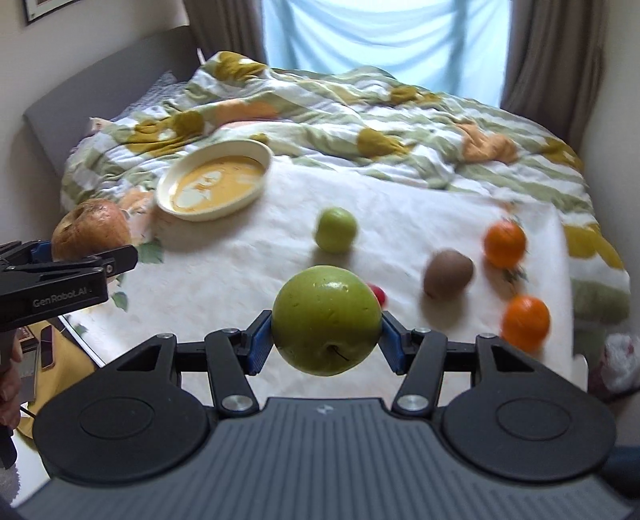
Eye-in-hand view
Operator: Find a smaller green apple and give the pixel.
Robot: (336, 230)
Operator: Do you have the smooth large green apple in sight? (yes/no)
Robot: Yes
